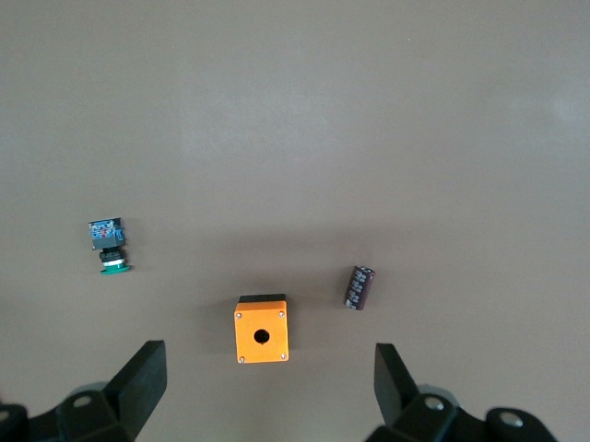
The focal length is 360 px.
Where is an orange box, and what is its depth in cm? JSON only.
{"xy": [261, 313], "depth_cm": 49.4}
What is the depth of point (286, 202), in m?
0.532
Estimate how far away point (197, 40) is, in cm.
49.2
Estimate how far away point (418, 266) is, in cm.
55.7
